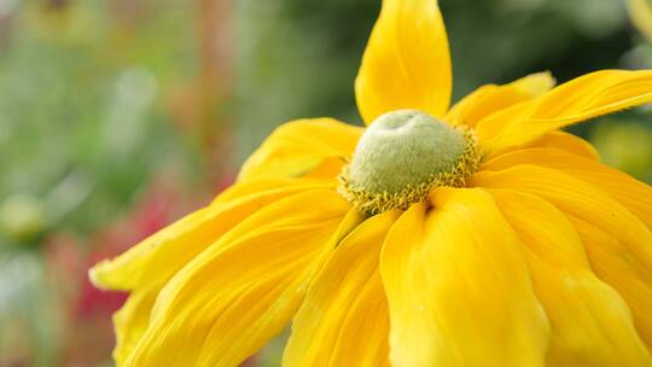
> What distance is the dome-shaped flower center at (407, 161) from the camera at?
Around 245 millimetres
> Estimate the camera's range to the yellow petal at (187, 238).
Around 254 millimetres
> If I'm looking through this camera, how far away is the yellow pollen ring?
Around 243 millimetres
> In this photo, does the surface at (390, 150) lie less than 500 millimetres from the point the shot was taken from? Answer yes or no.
Yes
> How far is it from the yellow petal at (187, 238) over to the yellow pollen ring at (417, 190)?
Around 39 millimetres
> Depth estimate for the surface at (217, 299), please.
Around 236 millimetres
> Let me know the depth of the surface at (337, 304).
Around 227 millimetres
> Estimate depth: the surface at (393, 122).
Around 250 millimetres
